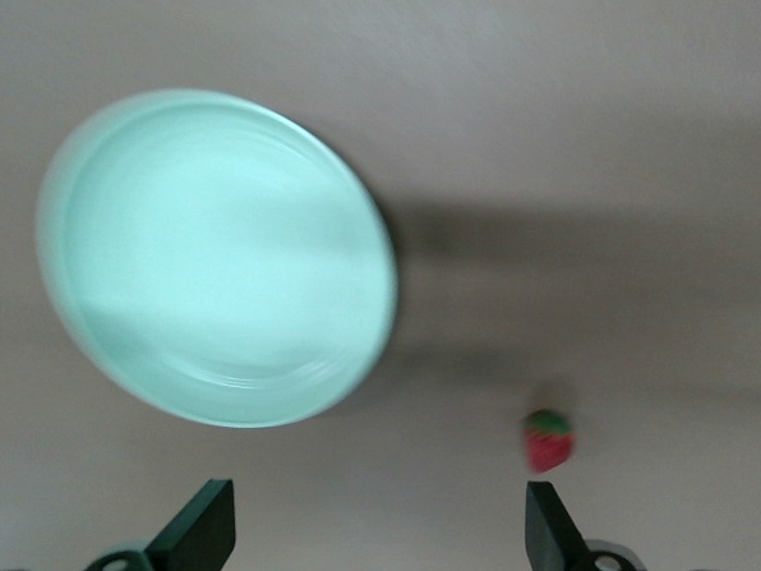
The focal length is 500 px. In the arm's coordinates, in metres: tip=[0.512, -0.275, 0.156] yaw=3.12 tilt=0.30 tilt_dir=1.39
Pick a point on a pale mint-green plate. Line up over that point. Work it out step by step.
Pale mint-green plate: pixel (217, 259)
Spot straight below the gripper: (407, 307)
Error right in the picture ≈ -0.116 m
Error up in the picture ≈ 0.034 m
Picture right, in the arm's axes = (cos(yaw), sin(yaw)) = (cos(3.12), sin(3.12)) = (-1.000, 0.022)
Picture up, in the arm's axes = (-sin(yaw), cos(yaw)) = (-0.022, -1.000)
Move = error right × picture right + error up × picture up = -0.116 × (-1.000, 0.022) + 0.034 × (-0.022, -1.000) = (0.115, -0.037) m
New position = tip + move = (0.512, -0.275) + (0.115, -0.037) = (0.627, -0.312) m
Length of the move = √(0.115² + (-0.037)²) = 0.121 m
Lined up already (within 0.02 m)? 0.121 ≥ 0.02, so no
